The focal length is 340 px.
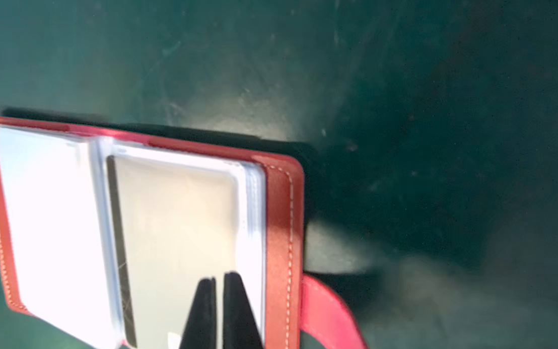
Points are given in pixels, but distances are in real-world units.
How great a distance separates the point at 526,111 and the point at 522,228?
0.029 meters

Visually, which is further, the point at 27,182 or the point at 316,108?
the point at 27,182

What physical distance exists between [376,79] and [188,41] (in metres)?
0.060

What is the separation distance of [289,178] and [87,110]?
88mm

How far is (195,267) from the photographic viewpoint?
0.131 metres

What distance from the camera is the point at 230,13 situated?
0.101m

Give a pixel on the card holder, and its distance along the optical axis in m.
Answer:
(47, 229), 0.145 m

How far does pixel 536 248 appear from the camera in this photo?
109 millimetres

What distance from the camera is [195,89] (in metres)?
0.114

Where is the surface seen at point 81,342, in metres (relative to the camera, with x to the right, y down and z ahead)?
(-0.110, 0.087, 0.186)

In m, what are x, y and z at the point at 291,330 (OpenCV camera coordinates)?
(0.002, 0.050, 0.133)

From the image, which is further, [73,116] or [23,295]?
[23,295]

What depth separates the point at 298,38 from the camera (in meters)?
0.100

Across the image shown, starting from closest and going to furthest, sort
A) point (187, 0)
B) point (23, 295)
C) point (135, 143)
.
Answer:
point (187, 0), point (135, 143), point (23, 295)

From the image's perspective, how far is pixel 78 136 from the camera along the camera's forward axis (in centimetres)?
12.7

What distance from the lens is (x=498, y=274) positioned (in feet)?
0.374

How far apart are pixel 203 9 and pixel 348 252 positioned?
0.288 ft

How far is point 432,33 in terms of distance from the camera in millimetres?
93
